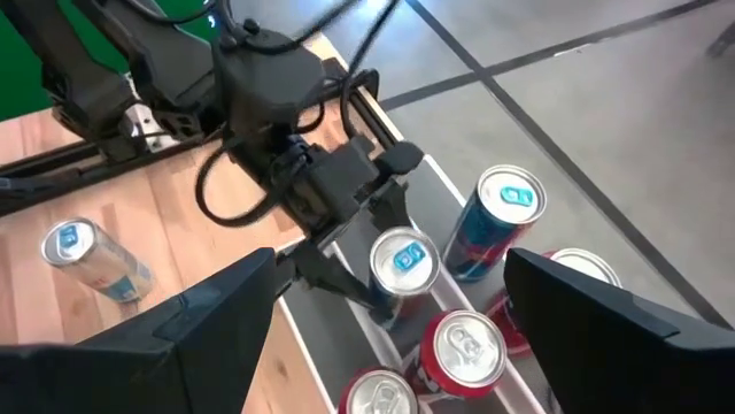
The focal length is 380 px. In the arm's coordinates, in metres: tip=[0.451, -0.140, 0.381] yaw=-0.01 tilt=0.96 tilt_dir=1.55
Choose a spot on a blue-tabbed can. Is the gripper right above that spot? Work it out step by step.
Blue-tabbed can: at (404, 253)
Going straight down, the gripper lands at: (375, 389)
Gap right in the picture ≈ 0.020 m
Gap up in the picture ≈ 0.082 m
Picture right, in the arm's axes = (cos(yaw), sin(yaw)) = (cos(-0.01), sin(-0.01)) = (1.000, -0.010)
Picture up, in the arm's axes = (-sin(yaw), cos(yaw)) = (0.010, 1.000)
Move = gap right × picture right + gap up × picture up = 0.020 × (1.000, -0.010) + 0.082 × (0.010, 1.000) = (0.021, 0.082) m
New position = tip + move = (0.451, -0.140) + (0.021, 0.082) = (0.472, -0.058) m
Length of the move = √(0.021² + 0.082²) = 0.085 m
Lined up (within 0.02 m)? 0.085 ≥ 0.02, so no
